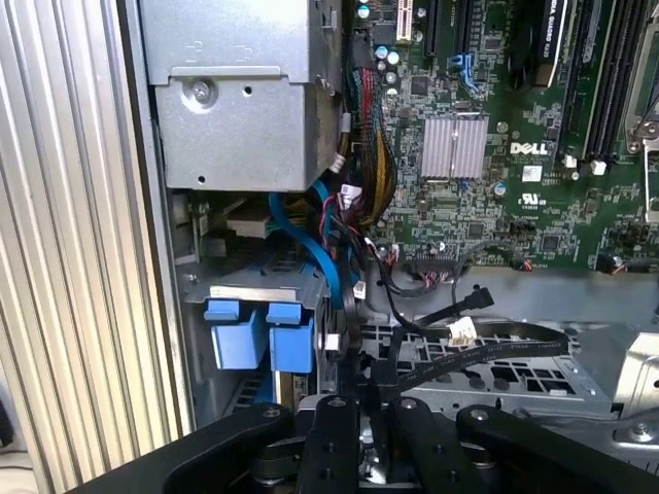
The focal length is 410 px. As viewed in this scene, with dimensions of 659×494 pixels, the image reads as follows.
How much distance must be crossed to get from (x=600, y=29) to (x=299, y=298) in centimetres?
25.0

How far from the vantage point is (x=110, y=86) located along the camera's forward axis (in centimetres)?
32.9

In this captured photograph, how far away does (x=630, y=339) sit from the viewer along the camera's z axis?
252 millimetres

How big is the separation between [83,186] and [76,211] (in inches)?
0.99

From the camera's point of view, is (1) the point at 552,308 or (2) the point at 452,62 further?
(1) the point at 552,308

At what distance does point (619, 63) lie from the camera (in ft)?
0.851

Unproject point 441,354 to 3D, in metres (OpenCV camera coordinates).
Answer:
(0.087, 0.080, 0.317)

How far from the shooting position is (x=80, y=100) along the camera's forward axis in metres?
0.335

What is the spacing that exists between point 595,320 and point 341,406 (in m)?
0.322

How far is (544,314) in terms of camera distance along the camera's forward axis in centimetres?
34.6

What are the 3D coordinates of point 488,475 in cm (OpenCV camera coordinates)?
(3.7, 5.2, 9.4)

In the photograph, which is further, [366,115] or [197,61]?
[366,115]

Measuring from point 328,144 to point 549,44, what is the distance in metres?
0.129

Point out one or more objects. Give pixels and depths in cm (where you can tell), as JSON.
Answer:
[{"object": "blue wire", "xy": [310, 248]}, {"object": "grey drive cage", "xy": [238, 283], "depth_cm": 20.7}, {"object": "black disk wire", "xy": [355, 355]}]

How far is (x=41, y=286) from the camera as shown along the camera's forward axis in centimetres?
39.3

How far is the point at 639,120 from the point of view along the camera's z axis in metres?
0.277

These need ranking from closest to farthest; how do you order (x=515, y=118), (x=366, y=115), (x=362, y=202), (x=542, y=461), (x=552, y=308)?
(x=542, y=461), (x=366, y=115), (x=362, y=202), (x=515, y=118), (x=552, y=308)

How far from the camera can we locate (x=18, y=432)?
2.014 feet
